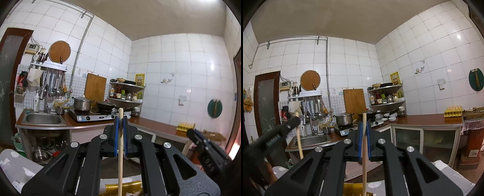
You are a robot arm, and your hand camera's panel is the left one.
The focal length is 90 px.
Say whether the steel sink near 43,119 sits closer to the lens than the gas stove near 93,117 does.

yes

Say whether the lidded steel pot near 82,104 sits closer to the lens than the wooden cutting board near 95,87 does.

yes

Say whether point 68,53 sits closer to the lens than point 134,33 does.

yes

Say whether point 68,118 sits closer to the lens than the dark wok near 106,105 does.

yes

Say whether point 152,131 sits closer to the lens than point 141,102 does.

yes

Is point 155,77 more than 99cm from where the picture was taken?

yes

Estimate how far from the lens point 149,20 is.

roughly 137cm

